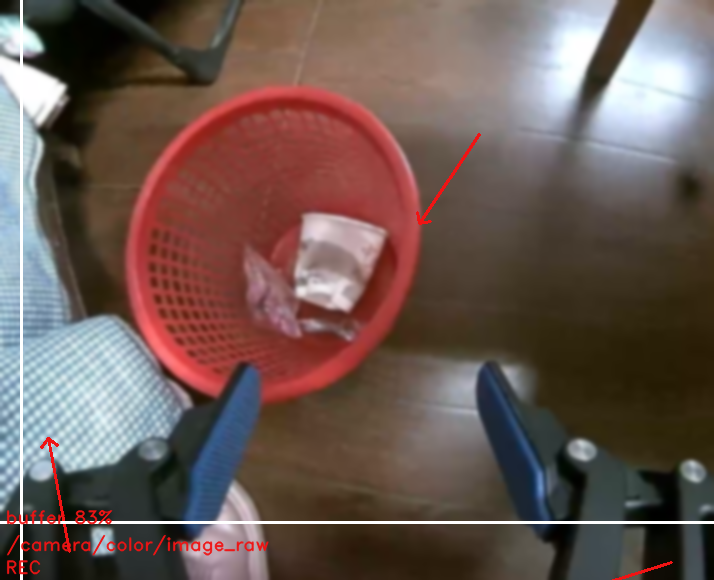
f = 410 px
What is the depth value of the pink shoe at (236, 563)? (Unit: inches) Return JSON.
{"result_in": 13.6}
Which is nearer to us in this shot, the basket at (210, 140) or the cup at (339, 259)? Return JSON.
{"result": "basket"}
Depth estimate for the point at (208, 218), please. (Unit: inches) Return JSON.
{"result_in": 13.0}
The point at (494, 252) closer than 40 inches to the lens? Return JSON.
{"result": true}
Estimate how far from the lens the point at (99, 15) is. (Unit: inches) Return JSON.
{"result_in": 12.3}
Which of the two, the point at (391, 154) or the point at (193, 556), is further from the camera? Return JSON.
{"result": "point at (193, 556)"}
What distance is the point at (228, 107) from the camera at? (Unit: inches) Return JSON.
{"result_in": 10.2}
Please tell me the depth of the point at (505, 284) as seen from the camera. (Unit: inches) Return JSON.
{"result_in": 15.1}
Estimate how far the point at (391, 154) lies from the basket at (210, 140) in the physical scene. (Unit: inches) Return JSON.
{"result_in": 5.7}
